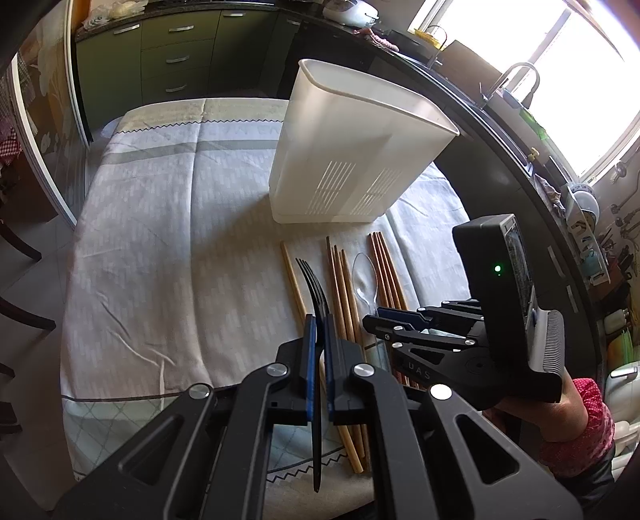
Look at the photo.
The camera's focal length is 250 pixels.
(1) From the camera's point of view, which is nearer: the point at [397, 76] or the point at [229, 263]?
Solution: the point at [229, 263]
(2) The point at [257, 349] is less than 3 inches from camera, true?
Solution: no
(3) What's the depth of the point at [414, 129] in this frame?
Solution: around 6.3 inches
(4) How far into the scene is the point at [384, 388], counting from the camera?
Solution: around 2.7 inches
